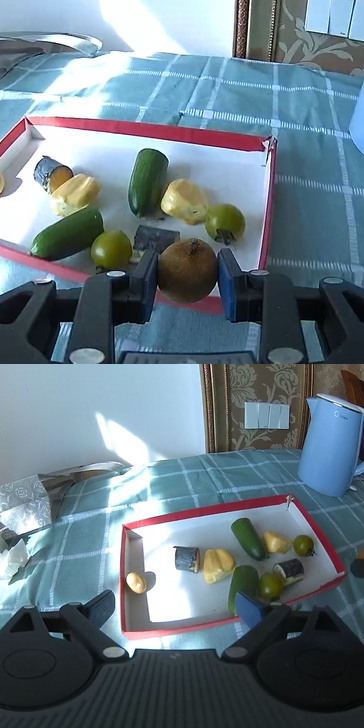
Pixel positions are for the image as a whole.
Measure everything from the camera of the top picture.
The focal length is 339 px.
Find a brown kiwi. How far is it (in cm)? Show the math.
Location: (188, 270)
Edges: (188, 238), (188, 303)
Span in the image = 303 - 238 = 65 px
Real span ~ 2.7 cm
Depth = focal length * real span / span in the image = 339 * 2.7 / 65 = 14.1 cm
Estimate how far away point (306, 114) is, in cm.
44.5
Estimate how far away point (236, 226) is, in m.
0.279
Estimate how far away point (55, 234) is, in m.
0.261
